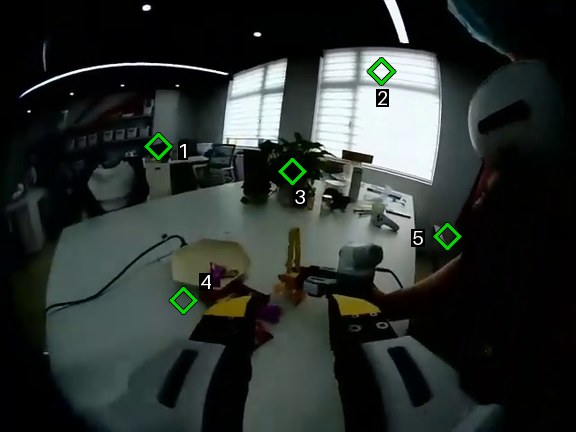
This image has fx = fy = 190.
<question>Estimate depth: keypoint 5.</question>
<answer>1.8 m</answer>
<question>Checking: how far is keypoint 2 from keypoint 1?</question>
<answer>3.5 m</answer>
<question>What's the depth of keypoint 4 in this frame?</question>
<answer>0.3 m</answer>
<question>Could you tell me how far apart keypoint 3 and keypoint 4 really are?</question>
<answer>0.8 m</answer>
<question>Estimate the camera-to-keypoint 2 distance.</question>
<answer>1.7 m</answer>
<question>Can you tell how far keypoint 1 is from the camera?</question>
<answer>2.3 m</answer>
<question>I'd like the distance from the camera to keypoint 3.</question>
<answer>0.9 m</answer>
